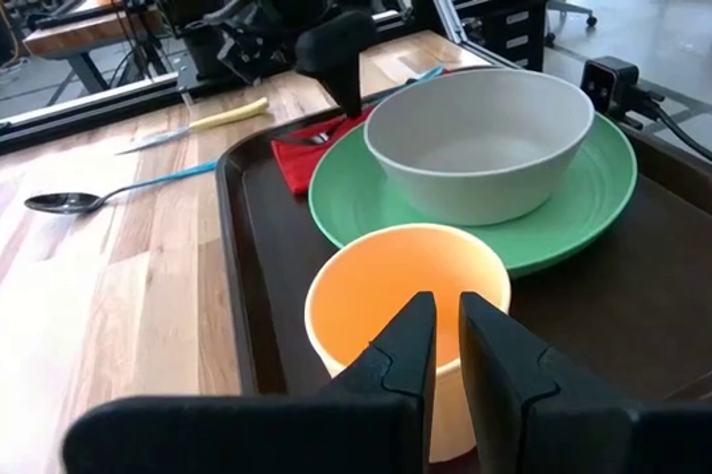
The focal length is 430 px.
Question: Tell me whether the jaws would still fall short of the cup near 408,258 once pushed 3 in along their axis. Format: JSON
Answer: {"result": true}

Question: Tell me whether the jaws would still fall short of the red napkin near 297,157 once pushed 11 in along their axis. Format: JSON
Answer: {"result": true}

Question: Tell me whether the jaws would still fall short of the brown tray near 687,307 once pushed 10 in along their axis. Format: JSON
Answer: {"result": false}

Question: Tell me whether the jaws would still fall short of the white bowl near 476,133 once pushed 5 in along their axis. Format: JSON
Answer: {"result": true}

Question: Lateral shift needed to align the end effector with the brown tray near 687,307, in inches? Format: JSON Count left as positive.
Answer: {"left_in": -6.2}

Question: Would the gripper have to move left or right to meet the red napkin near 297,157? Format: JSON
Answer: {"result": "left"}

